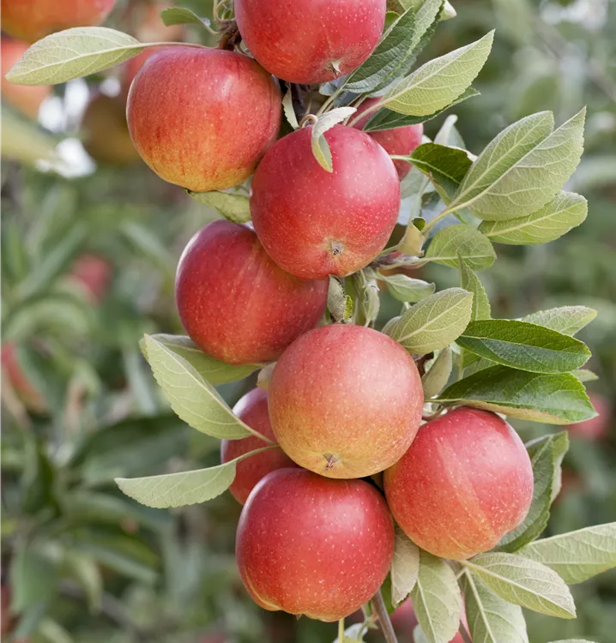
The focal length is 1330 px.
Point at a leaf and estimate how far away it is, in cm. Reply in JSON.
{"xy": [522, 395], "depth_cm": 63.0}
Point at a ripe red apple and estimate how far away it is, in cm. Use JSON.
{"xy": [314, 544], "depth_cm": 62.8}
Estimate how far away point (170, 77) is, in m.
0.63
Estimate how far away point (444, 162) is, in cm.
65.9
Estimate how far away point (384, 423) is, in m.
0.61
